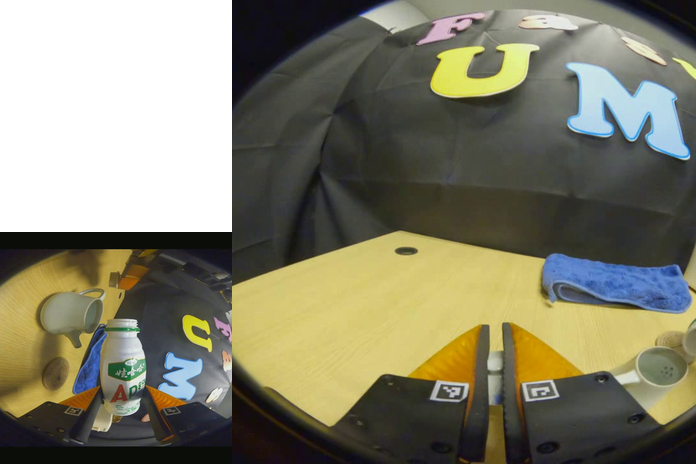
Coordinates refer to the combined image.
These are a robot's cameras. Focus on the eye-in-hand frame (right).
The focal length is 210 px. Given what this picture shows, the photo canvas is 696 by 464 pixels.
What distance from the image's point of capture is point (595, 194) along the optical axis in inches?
18.26

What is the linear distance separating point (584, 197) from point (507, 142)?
271 millimetres

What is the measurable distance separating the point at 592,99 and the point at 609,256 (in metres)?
0.54

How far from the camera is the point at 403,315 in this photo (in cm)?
26.4

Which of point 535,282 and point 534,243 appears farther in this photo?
point 534,243

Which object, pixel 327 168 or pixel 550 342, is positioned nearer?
pixel 550 342

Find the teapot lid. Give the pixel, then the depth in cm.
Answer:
(494, 362), 8.7 cm

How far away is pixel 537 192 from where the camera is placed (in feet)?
1.73

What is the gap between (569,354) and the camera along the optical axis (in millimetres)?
191

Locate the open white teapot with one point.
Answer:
[656,374]

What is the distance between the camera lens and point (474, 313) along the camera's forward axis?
0.29 metres

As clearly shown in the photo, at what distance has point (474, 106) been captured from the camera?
1.720 ft

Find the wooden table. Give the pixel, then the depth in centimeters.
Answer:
(369, 309), 26.6 centimeters

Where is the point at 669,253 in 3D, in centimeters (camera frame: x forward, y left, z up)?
(39.1, -60.6, -7.1)

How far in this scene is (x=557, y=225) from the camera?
52.6 centimetres

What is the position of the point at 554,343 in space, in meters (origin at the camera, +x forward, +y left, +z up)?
(0.215, -0.111, -0.166)

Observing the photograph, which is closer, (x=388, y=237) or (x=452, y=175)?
(x=452, y=175)

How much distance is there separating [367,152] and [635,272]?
3.023ft

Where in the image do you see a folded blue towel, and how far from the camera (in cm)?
(615, 282), 32.0 cm

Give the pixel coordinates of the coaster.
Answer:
(668, 338)

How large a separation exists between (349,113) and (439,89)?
14.98 inches

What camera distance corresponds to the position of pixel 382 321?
0.24 meters
